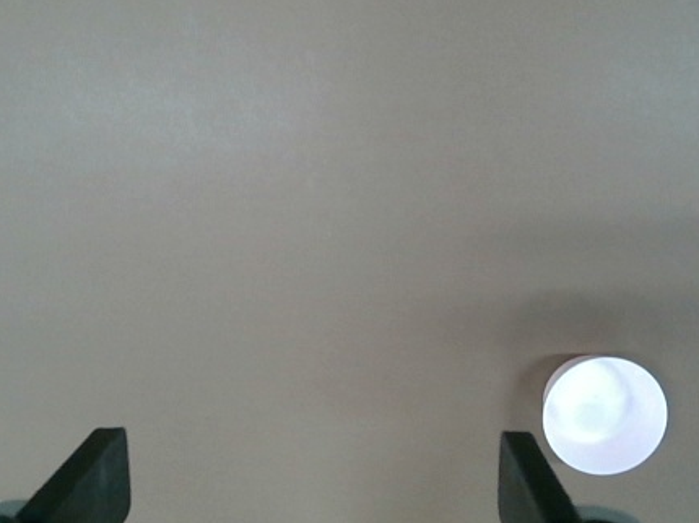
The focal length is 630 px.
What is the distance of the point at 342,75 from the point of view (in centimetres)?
61.3

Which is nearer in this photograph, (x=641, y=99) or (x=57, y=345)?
(x=641, y=99)

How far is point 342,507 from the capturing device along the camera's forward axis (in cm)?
69.0

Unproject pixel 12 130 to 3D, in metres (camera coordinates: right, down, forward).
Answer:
(-0.348, -0.135, 0.641)

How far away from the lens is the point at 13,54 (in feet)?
2.060

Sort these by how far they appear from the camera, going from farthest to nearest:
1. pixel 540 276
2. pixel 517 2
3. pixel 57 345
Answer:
1. pixel 57 345
2. pixel 540 276
3. pixel 517 2

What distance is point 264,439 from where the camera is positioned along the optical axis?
682 mm

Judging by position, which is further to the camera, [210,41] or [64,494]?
[210,41]

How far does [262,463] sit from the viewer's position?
0.687 m

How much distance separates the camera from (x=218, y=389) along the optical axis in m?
0.675

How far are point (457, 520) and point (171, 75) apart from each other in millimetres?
553

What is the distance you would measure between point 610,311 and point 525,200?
0.143m

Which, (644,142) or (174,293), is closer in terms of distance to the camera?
(644,142)

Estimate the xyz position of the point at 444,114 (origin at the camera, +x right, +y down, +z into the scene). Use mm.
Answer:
(94, -145, 614)

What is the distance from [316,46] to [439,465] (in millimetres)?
451

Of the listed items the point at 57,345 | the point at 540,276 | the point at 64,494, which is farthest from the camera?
the point at 57,345

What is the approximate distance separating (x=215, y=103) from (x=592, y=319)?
1.440 feet

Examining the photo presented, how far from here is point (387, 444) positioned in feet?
2.215

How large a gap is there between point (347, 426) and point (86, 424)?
0.929 feet

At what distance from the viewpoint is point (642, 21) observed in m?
0.588

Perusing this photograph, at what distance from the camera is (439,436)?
670 millimetres

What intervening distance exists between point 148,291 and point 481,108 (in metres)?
0.389

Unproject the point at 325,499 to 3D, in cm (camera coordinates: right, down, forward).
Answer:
(-2.5, 25.6, 68.9)
